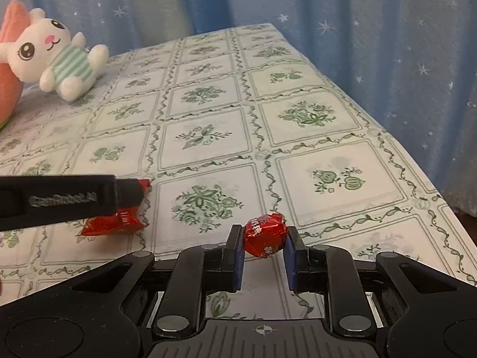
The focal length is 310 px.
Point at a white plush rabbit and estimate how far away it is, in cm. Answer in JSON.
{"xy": [55, 58], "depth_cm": 38.2}
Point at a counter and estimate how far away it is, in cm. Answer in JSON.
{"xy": [222, 137], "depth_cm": 28.8}
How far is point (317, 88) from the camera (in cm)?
33.6
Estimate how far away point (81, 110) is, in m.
0.390
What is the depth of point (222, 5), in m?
0.621
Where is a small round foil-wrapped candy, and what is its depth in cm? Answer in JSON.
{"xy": [264, 234], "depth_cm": 13.1}
